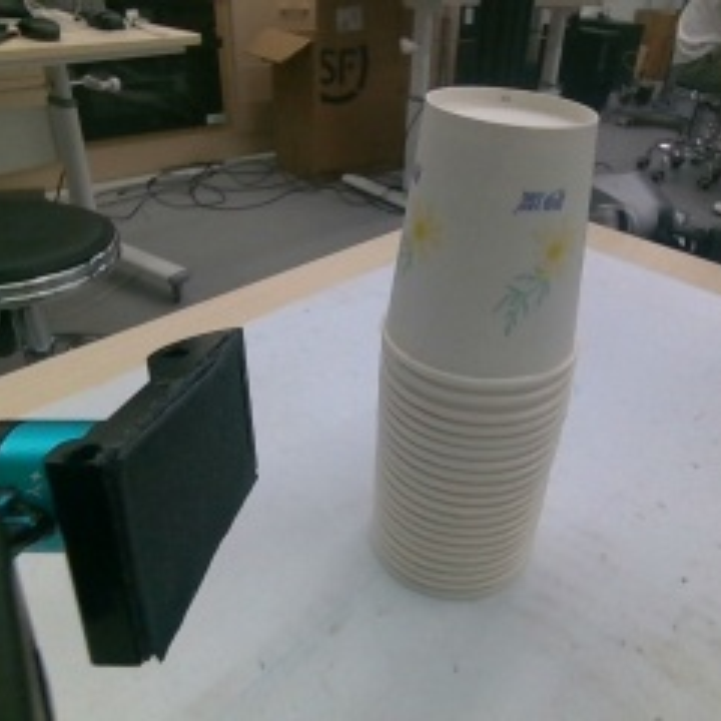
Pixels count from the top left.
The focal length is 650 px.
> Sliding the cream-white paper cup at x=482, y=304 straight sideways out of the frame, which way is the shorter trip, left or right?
right
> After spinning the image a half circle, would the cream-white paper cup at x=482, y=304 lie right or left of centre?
left
